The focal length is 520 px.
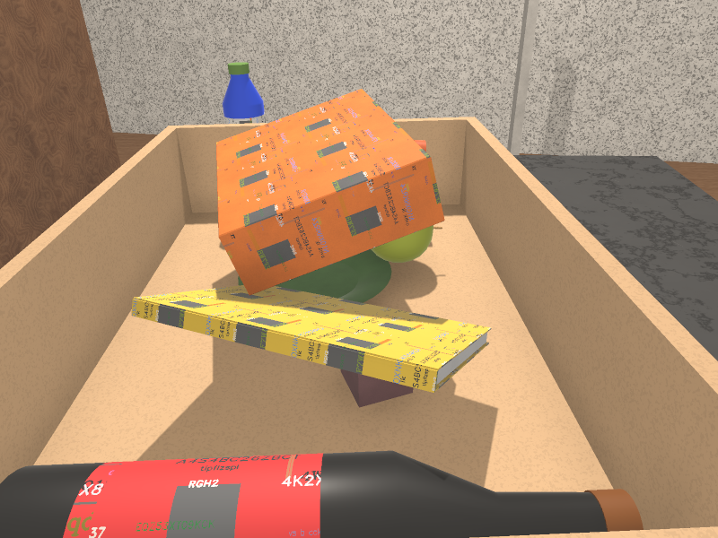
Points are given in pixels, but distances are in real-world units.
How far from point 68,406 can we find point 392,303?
0.29 m

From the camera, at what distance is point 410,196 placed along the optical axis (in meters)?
0.39

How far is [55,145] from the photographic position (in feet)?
2.75

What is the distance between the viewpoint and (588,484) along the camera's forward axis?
1.065ft

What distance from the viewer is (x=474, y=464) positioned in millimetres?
340

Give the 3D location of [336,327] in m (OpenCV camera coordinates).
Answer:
(-0.014, 0.036, 0.322)

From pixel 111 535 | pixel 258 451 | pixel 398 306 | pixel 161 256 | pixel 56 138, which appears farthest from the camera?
pixel 56 138

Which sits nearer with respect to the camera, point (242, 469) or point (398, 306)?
point (242, 469)

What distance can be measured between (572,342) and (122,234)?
40.6cm

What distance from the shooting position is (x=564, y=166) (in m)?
0.88

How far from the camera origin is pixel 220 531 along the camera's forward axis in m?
0.23

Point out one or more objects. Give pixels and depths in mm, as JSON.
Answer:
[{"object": "box", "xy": [319, 189], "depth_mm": 381}, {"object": "book", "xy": [326, 331], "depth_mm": 309}]

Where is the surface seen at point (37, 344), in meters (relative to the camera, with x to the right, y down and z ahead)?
(-0.219, 0.052, 0.356)

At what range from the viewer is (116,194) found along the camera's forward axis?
486 mm

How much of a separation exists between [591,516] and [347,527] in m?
0.12

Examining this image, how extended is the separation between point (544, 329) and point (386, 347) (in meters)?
0.20

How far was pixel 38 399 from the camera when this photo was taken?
35.5 centimetres

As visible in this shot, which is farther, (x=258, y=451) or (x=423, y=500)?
(x=258, y=451)
